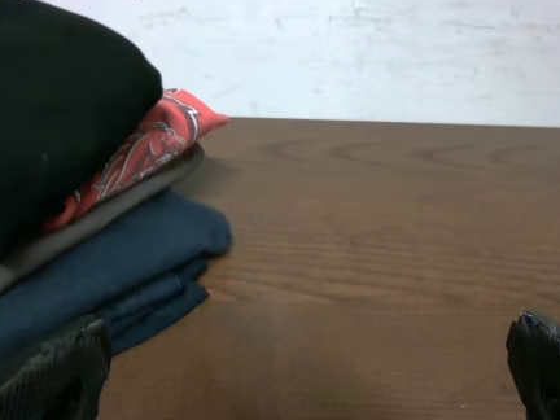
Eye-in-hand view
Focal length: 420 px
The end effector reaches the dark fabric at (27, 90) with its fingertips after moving 149mm to the left, 21mm up and 148mm forward.
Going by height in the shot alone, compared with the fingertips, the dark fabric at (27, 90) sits higher.
